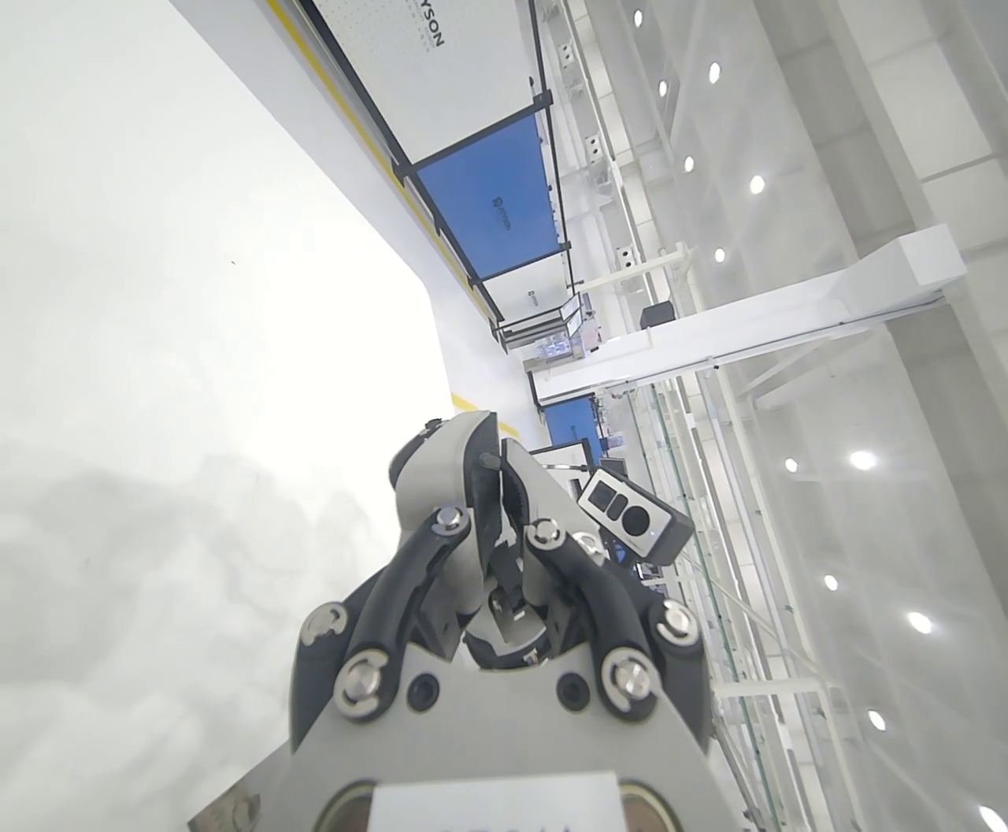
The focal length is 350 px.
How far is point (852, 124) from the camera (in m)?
2.50
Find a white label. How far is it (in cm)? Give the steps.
Pixel: (568, 801)
Edges: (372, 802), (620, 802)
Apparent size = 620 - 372 = 248 px
Physical size ≈ 3.5 cm
Depth = focal length × physical size / apparent size = 350 × 3.5 / 248 = 4.9 cm
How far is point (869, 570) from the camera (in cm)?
300.6
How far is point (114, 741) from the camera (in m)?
0.17
